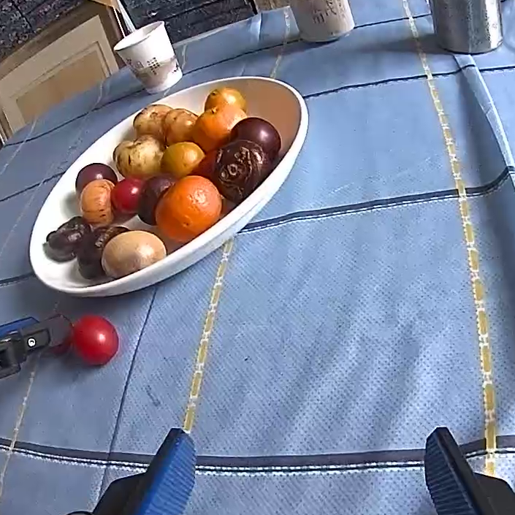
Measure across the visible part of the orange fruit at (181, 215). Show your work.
True size ≈ 4.6 cm
Edges: (163, 234), (213, 184)
Size in pixels = √((213 − 163)² + (234 − 184)²) = 71 px
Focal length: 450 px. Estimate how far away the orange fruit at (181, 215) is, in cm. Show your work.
Depth = focal length × true size / size in pixels = 450 × 4.6 / 71 = 29.2 cm
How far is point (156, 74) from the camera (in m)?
0.487
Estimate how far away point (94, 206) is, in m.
0.323
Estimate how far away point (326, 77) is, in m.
0.396
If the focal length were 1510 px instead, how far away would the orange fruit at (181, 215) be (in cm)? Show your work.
Depth = focal length × true size / size in pixels = 1510 × 4.6 / 71 = 97.8 cm
